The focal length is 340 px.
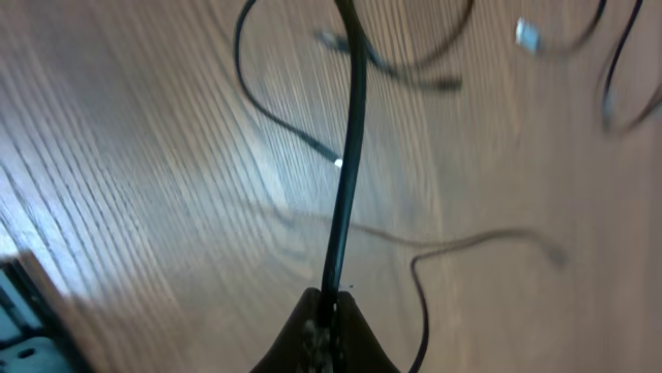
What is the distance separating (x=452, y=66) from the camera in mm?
342

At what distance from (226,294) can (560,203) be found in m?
0.433

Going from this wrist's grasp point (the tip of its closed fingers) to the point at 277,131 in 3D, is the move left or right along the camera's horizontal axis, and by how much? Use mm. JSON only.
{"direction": "left", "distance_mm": 47}

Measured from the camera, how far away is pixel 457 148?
36.7cm

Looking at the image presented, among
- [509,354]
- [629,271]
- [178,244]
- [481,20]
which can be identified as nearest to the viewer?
[178,244]

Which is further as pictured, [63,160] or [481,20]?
[481,20]

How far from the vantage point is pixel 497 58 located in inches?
14.15

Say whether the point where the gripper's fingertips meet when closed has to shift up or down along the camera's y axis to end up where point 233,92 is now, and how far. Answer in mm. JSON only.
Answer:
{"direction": "up", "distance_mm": 111}

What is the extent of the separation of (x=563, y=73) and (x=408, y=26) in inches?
8.66

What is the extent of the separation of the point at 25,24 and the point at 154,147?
10.9cm

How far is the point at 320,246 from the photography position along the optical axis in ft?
1.102

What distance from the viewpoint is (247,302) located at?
0.323m

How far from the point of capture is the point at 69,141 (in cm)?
24.4

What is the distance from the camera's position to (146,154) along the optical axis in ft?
0.867

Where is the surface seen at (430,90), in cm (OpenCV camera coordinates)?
(10.0, -9.8, 34.0)

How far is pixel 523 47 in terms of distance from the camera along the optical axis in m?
0.368

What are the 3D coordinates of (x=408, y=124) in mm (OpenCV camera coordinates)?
(77, -63, 340)

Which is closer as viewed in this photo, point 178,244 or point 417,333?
point 178,244

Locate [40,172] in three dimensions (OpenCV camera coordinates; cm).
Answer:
(-21.3, -1.1, 24.3)

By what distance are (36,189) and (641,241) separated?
2.550ft

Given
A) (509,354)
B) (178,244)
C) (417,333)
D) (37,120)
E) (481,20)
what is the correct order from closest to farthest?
(37,120) < (178,244) < (481,20) < (417,333) < (509,354)

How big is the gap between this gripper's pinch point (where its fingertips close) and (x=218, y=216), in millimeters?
223

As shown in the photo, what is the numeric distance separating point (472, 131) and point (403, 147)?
88 mm

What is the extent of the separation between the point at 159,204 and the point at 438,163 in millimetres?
274

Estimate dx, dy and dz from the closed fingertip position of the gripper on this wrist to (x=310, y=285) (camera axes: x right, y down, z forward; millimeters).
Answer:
(-21, 66, 248)

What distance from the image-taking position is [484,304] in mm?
438

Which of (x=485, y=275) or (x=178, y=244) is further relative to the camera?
(x=485, y=275)
